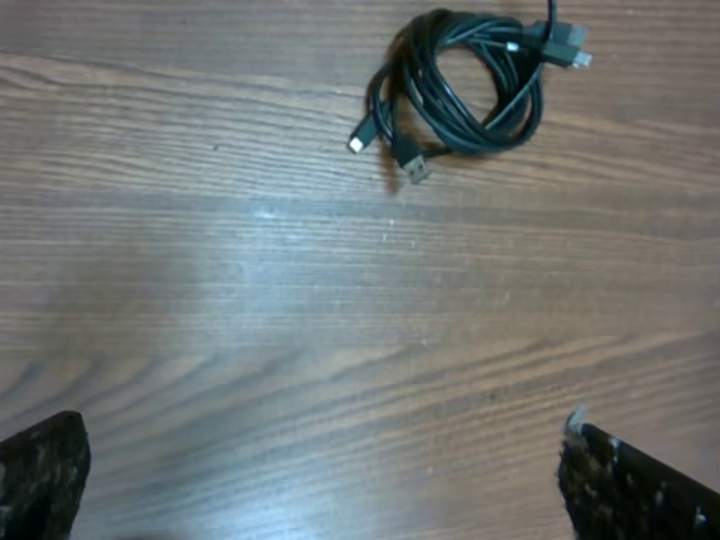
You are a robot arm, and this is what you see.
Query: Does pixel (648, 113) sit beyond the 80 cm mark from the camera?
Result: no
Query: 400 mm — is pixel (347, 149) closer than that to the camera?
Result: yes
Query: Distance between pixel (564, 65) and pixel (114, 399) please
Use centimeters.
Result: 34.2 cm
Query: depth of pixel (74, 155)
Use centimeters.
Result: 25.4 cm
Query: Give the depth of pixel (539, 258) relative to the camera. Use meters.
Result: 0.351 m
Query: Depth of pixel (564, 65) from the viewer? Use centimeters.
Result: 32.2 cm
